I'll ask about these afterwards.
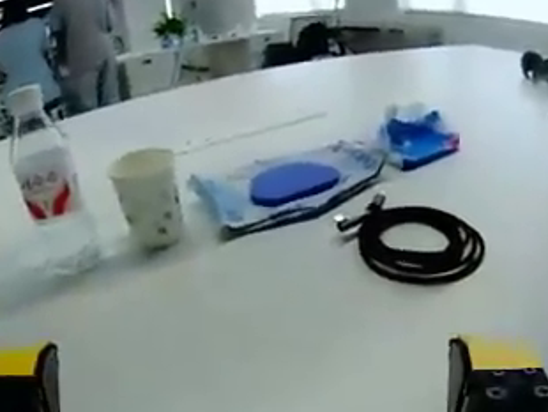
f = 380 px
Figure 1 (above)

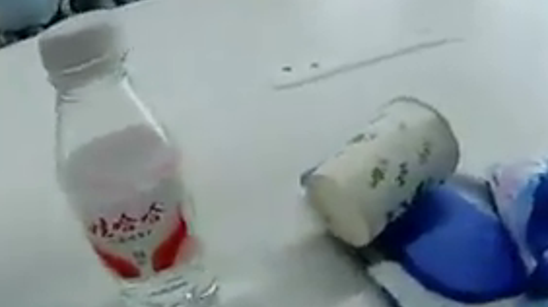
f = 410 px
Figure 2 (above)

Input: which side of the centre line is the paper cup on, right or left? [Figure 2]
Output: right
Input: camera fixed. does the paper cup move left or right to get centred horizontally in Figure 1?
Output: right
